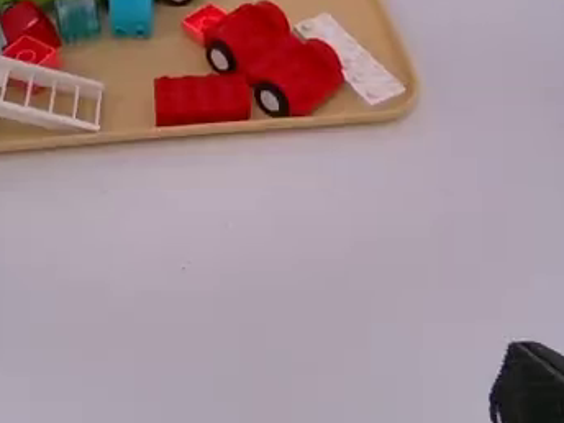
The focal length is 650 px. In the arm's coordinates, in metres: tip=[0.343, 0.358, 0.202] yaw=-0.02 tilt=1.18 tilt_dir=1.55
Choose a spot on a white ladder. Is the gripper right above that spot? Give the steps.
White ladder: pixel (25, 89)
Where the gripper would land: below the image
Gap right in the image ≈ -0.117 m
Gap up in the image ≈ 0.286 m
Image right, in the arm's axes = (cos(yaw), sin(yaw)) = (cos(-0.02), sin(-0.02)) = (1.000, -0.020)
Image up, in the arm's axes = (-sin(yaw), cos(yaw)) = (0.020, 1.000)
Move = gap right × image right + gap up × image up = -0.117 × (1.000, -0.020) + 0.286 × (0.020, 1.000) = (-0.111, 0.288) m
New position = tip + move = (0.343, 0.358) + (-0.111, 0.288) = (0.232, 0.646) m
Distance to move = √((-0.111)² + 0.288²) = 0.309 m
Lined up (within 0.02 m)? 0.309 ≥ 0.02, so no
